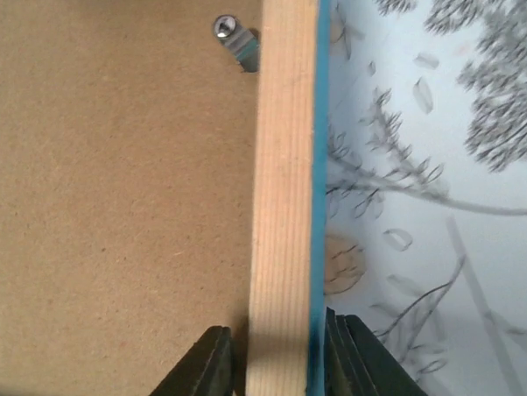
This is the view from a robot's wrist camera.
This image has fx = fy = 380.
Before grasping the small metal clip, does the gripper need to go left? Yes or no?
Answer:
Yes
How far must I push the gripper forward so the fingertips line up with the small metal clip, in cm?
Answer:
Around 4.0 centimetres
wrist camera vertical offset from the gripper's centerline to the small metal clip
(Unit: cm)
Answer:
7.1 centimetres up
